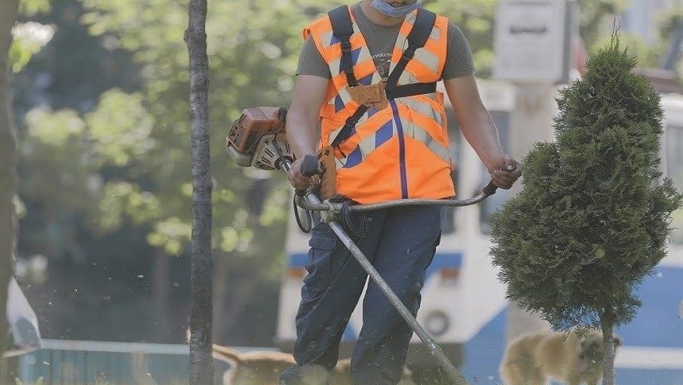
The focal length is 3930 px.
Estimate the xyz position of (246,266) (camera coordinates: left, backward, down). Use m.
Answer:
(1.70, -70.77, 1.32)

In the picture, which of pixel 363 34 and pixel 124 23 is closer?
pixel 363 34

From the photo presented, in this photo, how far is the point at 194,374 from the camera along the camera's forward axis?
17398mm

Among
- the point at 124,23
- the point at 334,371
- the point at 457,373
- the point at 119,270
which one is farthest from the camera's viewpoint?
the point at 119,270

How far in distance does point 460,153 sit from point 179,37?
10349 millimetres

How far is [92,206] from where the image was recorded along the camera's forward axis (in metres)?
73.4

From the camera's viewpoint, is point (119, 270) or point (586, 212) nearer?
point (586, 212)

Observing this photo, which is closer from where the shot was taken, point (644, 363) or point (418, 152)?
point (418, 152)

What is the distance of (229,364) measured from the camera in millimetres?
30637

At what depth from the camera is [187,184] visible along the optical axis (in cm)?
4860

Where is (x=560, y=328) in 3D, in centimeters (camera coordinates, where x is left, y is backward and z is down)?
(-94, -1695, 59)

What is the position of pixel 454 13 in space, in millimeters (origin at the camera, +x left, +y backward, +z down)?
(-1447, -50139, -2274)

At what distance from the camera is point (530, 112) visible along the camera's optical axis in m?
31.0

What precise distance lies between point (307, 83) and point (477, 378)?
26.1 feet

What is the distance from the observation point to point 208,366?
17460 millimetres

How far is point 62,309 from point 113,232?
52.1m

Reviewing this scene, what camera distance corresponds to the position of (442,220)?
15124mm

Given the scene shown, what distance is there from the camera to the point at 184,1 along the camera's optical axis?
4853 centimetres

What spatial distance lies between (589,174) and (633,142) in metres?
0.23

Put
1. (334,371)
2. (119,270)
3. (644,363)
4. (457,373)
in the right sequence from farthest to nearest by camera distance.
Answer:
(119,270), (644,363), (334,371), (457,373)

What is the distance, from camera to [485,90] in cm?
3749

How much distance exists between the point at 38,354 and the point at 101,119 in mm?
27875

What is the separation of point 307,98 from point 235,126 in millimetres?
1261
